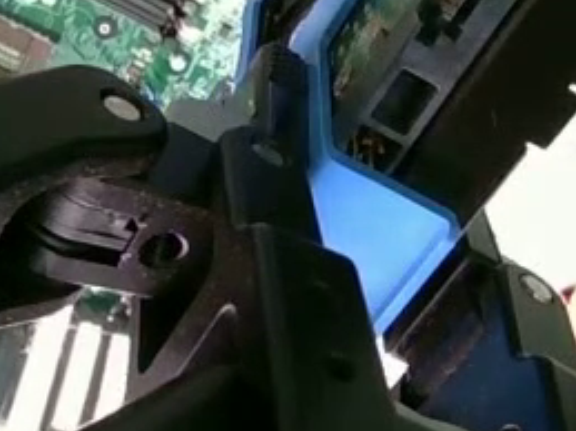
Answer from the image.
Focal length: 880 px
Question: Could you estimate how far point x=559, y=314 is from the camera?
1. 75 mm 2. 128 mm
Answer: 2. 128 mm

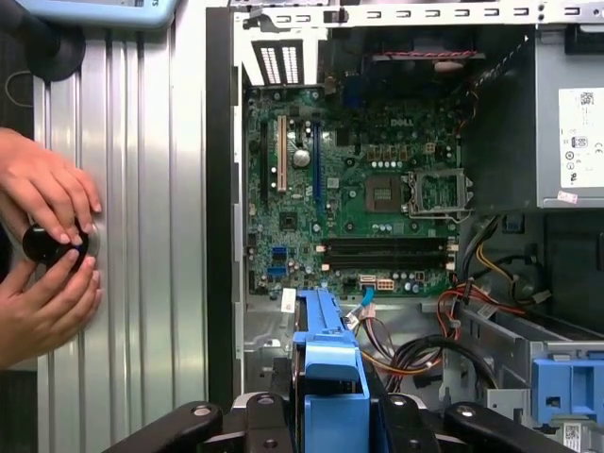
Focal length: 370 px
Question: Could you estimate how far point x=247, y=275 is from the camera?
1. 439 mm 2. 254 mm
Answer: 1. 439 mm

